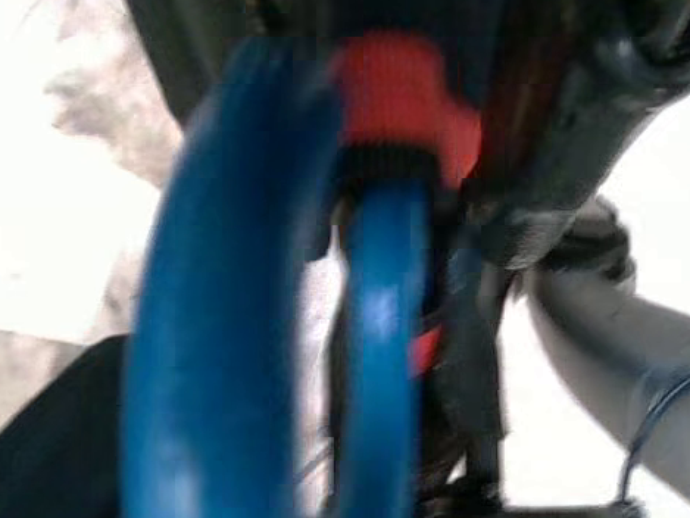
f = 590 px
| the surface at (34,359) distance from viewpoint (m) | 1.07 |
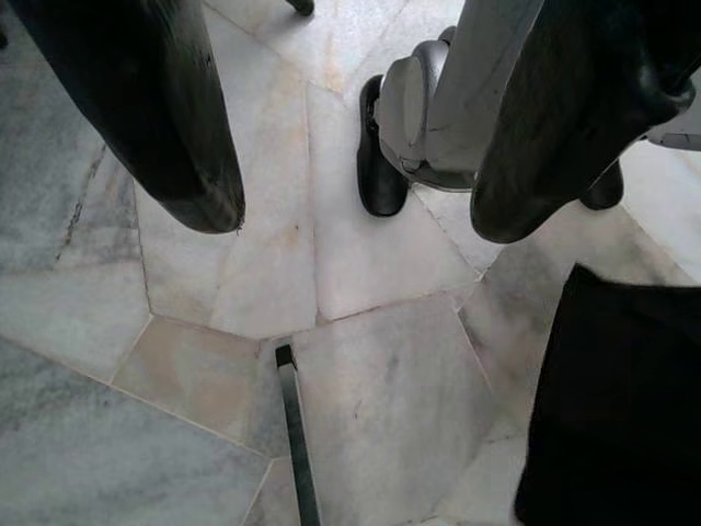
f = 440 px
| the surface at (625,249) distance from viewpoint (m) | 0.64 |
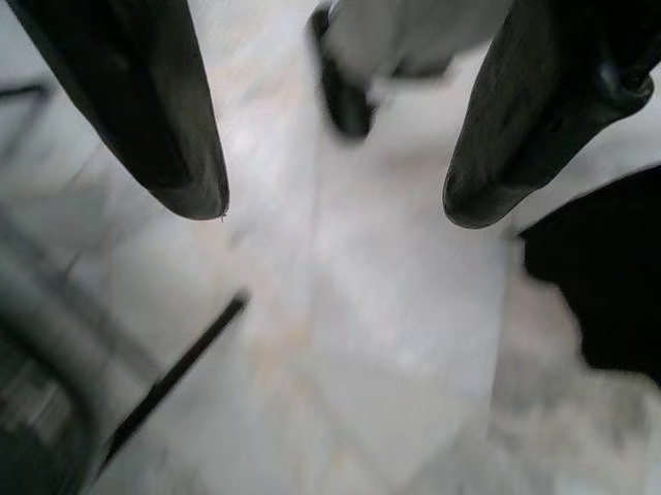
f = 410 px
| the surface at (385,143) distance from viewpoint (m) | 0.62 |
